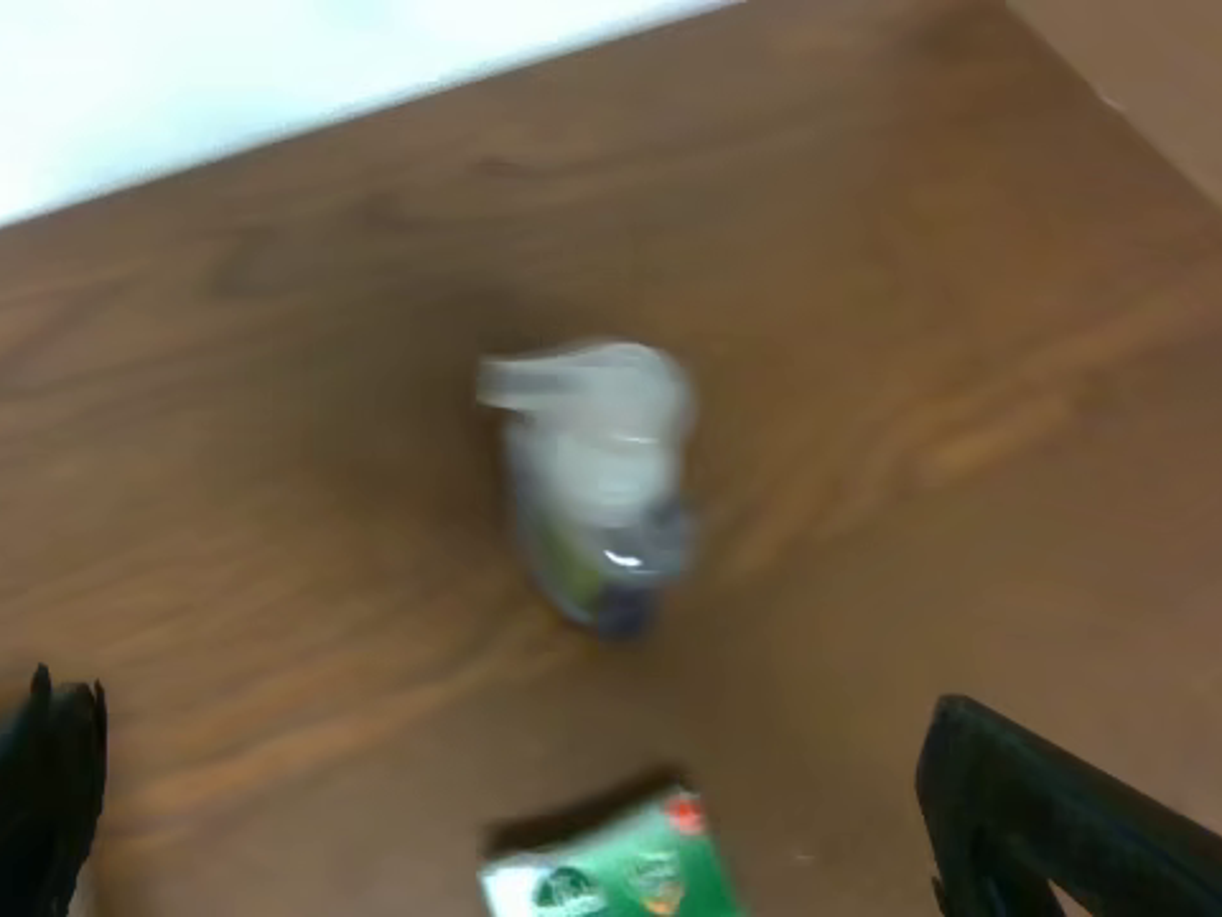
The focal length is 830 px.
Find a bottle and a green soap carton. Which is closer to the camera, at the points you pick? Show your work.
Bottle: pixel (599, 396), depth ≈ 23.8 cm
Green soap carton: pixel (632, 867), depth ≈ 31.0 cm
Depths: 23.8 < 31.0
Closer: bottle
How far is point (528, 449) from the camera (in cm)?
28.7
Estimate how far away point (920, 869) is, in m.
0.331
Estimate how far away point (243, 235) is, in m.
0.464
